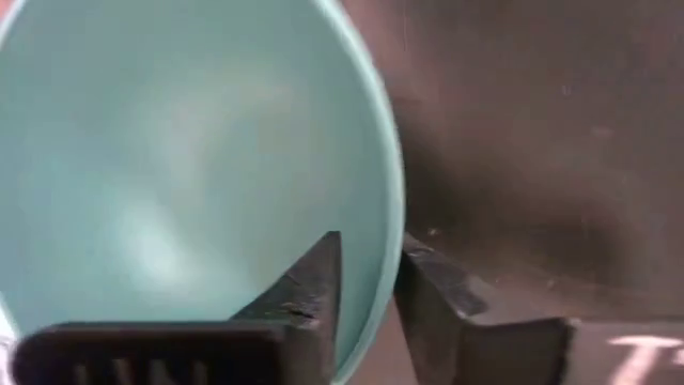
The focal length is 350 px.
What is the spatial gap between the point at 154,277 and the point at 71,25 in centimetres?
9.5

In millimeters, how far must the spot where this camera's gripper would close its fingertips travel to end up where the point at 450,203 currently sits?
48

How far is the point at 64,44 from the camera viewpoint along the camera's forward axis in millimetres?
117

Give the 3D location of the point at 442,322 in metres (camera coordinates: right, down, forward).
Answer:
(0.019, 0.025, 0.066)

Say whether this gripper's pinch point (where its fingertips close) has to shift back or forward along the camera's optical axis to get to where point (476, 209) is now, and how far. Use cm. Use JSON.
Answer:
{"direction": "forward", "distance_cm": 2.8}

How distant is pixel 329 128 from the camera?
119mm

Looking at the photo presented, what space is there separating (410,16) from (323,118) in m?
0.065

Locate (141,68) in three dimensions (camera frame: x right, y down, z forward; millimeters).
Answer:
(-74, -46, 127)

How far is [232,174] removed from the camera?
0.139 metres

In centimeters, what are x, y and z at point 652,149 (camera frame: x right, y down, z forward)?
(10.7, -1.5, 11.8)

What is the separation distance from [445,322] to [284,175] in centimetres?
8.5

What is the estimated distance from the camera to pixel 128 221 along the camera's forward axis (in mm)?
141

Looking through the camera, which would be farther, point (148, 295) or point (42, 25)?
point (148, 295)

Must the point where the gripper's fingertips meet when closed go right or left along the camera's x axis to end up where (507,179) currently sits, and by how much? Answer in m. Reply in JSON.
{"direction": "right", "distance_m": 0.053}

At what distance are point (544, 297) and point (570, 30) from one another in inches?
3.90

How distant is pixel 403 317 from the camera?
9.1 cm

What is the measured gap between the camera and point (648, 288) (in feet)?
0.391

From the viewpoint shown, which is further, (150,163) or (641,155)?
(150,163)

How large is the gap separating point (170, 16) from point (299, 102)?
0.052 metres

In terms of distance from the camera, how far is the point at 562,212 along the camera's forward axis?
12.7 cm

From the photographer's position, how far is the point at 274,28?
0.111 m

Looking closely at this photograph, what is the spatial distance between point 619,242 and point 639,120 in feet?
0.141

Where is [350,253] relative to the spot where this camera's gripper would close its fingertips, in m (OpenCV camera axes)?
(-0.008, 0.002, 0.007)

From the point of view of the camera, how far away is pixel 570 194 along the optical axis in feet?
0.415
